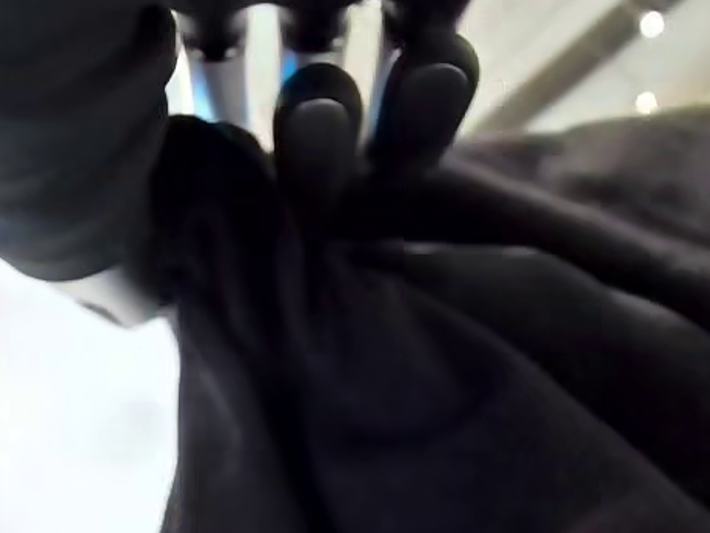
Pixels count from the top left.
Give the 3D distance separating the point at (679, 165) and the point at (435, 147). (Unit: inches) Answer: 2.7 in.
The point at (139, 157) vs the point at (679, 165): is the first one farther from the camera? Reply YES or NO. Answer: NO.
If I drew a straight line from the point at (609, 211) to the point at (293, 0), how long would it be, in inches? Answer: 3.4 in.
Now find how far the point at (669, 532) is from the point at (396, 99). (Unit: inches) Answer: 3.0 in.
